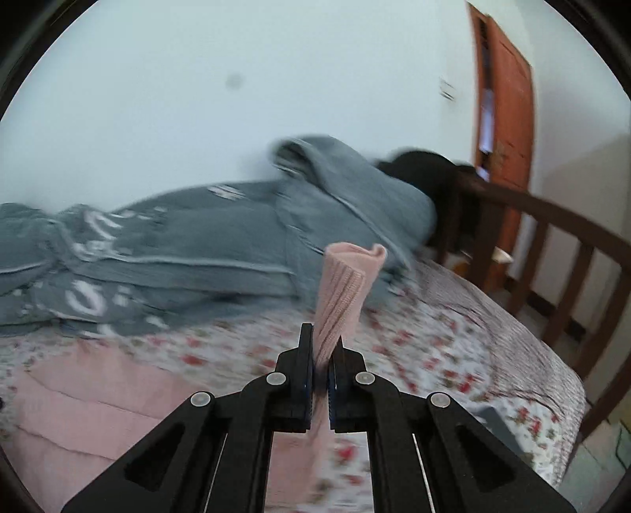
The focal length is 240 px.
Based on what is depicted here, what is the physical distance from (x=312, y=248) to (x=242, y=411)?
0.398m

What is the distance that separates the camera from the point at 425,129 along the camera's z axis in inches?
32.95

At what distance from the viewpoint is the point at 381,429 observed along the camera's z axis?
2.10 inches

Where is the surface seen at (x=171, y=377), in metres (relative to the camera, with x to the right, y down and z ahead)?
(-0.233, 0.169, 0.304)

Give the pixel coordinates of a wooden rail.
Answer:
(570, 293)

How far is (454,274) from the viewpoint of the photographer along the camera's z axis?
0.566m

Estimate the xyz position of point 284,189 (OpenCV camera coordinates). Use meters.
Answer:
(-0.077, -0.173, 0.508)

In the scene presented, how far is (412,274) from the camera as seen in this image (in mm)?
614

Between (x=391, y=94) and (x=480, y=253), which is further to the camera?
(x=391, y=94)

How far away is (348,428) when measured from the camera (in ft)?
0.223

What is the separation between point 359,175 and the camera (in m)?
0.468

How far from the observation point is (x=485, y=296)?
0.469 m

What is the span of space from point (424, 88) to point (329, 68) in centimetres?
44.3

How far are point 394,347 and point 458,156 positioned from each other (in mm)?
1040

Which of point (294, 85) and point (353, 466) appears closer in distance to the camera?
point (353, 466)

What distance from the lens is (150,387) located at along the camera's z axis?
27.2 cm

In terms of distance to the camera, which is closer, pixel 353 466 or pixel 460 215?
pixel 353 466

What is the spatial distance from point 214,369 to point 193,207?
15.88 inches
